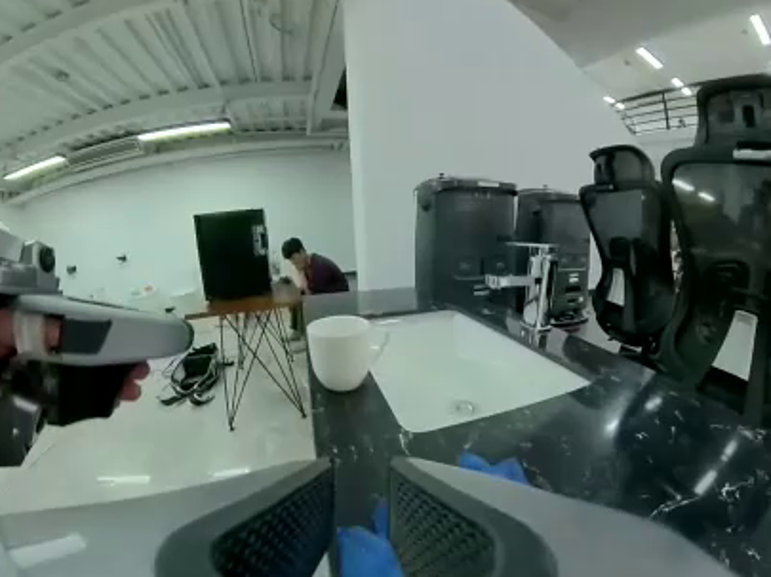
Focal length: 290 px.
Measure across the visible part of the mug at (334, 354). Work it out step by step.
Physical size ~ 9.8 cm
Endpoints: (318, 380), (359, 317)
Apparent size = sqrt((359 - 318)**2 + (380 - 317)**2) = 75 px
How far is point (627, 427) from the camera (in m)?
0.240
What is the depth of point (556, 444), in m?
0.237
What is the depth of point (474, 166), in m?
1.743
